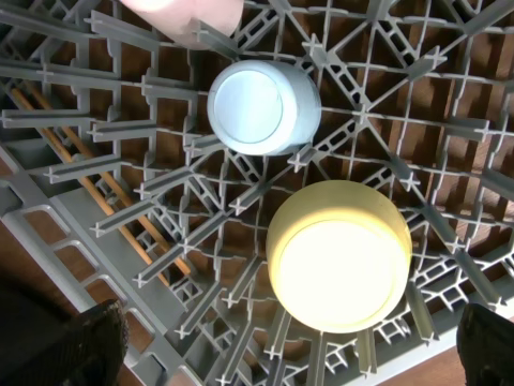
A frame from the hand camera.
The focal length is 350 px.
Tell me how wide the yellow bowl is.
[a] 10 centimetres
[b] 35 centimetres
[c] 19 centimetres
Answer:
[a] 10 centimetres
